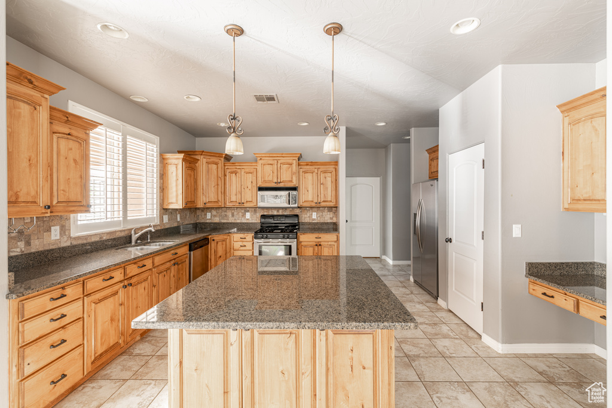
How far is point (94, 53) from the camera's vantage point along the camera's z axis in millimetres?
2453

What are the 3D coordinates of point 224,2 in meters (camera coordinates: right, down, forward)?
(-0.52, -1.29, 1.82)

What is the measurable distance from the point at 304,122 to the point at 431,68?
2219mm

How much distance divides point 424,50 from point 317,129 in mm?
2797

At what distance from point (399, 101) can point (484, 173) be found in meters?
1.36

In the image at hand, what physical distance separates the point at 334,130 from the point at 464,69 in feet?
5.42

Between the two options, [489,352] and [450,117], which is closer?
[489,352]

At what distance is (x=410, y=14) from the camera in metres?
1.93

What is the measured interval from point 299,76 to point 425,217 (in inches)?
112

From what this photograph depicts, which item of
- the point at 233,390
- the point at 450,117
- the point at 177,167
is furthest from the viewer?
the point at 177,167

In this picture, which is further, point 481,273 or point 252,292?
point 481,273

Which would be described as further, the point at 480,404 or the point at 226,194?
the point at 226,194

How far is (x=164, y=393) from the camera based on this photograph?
212 cm

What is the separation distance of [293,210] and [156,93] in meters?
3.00

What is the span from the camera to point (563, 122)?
2580 mm

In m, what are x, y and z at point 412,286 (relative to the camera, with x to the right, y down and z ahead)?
(1.77, 1.37, 4.73)

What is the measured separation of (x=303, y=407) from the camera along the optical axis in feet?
4.69

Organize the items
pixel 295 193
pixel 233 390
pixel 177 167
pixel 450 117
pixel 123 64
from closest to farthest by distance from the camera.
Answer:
pixel 233 390 < pixel 123 64 < pixel 450 117 < pixel 177 167 < pixel 295 193

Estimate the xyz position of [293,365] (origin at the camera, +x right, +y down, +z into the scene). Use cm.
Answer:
(-7, 82, 144)

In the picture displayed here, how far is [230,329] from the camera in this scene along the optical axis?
1438 millimetres

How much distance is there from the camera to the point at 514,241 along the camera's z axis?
8.82ft

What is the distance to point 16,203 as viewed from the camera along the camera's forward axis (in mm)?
1845

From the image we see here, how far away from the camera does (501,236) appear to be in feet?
8.82
